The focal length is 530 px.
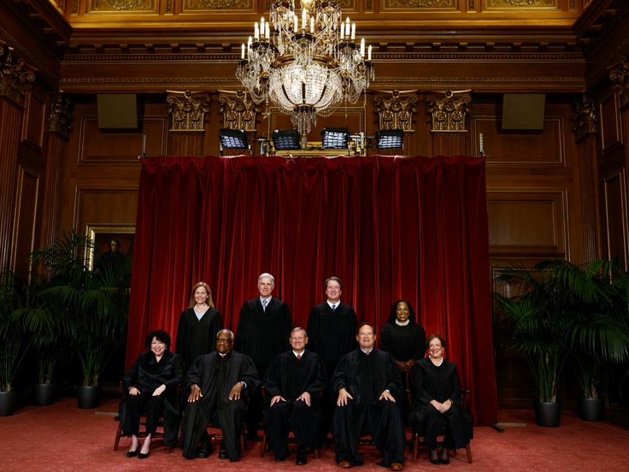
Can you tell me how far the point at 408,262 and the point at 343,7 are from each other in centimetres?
458

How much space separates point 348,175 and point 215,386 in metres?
2.56

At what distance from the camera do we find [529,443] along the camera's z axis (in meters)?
4.91

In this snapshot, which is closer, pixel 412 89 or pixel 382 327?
pixel 382 327

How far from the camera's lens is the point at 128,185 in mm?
8180

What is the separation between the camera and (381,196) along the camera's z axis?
5739 mm

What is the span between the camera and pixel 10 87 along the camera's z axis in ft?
23.1

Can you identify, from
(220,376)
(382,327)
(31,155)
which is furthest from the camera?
(31,155)

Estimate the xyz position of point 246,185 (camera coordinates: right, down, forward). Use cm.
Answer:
(-74, -54, 577)

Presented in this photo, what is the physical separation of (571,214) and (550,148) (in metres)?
1.06

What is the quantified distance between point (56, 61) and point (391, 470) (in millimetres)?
7554

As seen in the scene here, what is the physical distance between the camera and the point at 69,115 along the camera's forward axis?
8.40 metres

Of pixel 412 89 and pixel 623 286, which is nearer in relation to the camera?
pixel 623 286

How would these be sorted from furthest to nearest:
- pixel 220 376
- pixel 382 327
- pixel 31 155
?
pixel 31 155 > pixel 382 327 > pixel 220 376

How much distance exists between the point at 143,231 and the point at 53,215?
3.07 m

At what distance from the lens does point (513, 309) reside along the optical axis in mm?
5832

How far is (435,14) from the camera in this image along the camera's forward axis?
8.03 metres

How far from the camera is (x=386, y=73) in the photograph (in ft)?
26.3

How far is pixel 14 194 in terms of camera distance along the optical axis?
7274 millimetres

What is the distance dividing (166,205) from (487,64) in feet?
17.1

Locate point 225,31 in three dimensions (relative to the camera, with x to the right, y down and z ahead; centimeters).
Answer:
(-133, -306, 798)

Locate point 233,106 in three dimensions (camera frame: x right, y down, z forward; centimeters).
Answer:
(-123, -198, 815)

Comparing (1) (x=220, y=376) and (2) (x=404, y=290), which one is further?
(2) (x=404, y=290)
